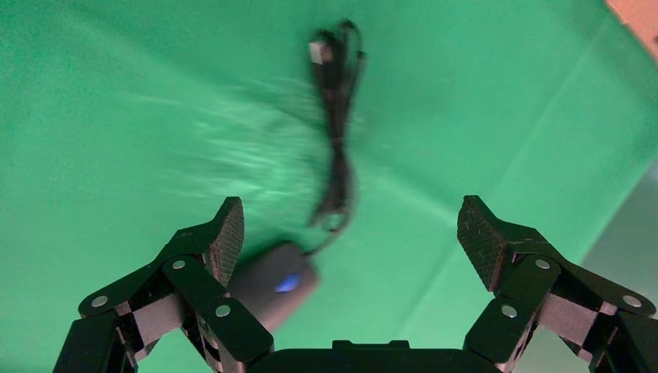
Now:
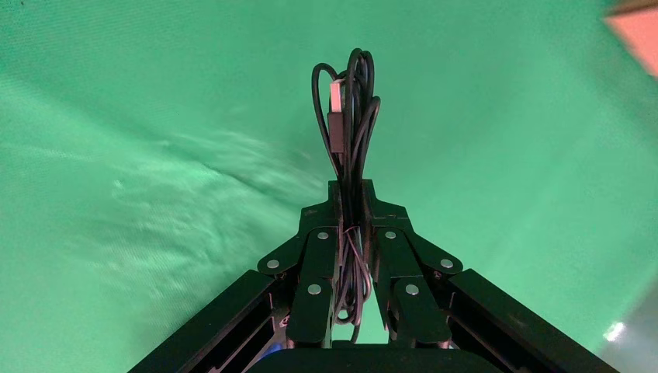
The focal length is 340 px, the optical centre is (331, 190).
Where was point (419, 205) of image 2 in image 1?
[440, 143]
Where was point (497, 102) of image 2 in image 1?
[496, 57]
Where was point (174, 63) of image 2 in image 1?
[253, 36]
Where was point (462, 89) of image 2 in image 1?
[469, 48]
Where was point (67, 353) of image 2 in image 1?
hidden
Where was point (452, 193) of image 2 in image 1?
[465, 132]
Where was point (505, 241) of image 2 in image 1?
[507, 171]
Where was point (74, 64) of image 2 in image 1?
[180, 40]
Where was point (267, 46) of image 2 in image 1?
[322, 19]
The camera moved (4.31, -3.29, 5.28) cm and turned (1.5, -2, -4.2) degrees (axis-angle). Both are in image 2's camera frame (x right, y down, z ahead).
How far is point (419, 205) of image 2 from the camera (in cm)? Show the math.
Match in image 1: (440, 143)
Lens distortion: small
Corrected for the turn = (440, 143) rotated by (-1.5, 2, 4.2) degrees = (456, 160)
Disparity in y = 160 - 205 = -45 px
Pixels from centre = 160 - 190 = -30 px
Depth = (focal length * move down - pixels from centre * move ahead) / disparity = (340 * (-3.29) - (-30) * 5.28) / (-45) = (-1118.6 - (-158.4)) / (-45) = -960.2 / (-45) = 21.3 cm
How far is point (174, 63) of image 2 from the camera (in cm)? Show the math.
Match in image 1: (253, 36)
Lens distortion: small
Corrected for the turn = (253, 36) rotated by (-1.5, 2, 4.2) degrees = (277, 43)
Disparity in x = 277 - 174 = 103 px
Pixels from centre = 277 - 331 = -54 px
Depth = (focal length * move right - pixels from centre * move ahead) / disparity = (340 * 4.31 - (-54) * 5.28) / 103 = (1465.4 - (-285.12)) / 103 = 1750.52 / 103 = 17.0 cm
